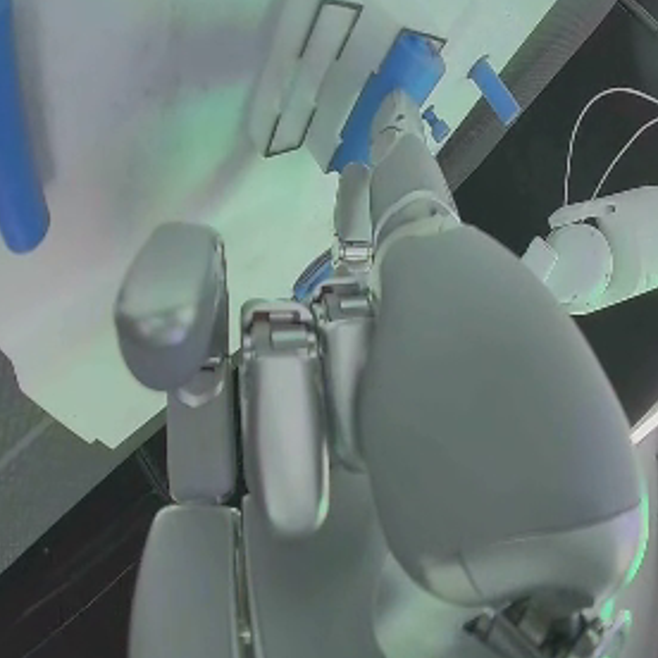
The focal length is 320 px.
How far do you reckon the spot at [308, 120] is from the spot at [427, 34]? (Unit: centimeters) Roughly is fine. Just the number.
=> 5
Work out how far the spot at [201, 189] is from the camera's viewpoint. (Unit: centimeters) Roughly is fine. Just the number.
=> 12
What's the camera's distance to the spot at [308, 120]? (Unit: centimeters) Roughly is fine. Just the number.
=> 11
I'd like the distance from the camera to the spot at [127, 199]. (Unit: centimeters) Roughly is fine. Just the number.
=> 10
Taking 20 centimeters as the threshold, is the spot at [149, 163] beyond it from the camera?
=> No
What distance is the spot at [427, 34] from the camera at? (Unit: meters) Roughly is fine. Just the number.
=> 0.10
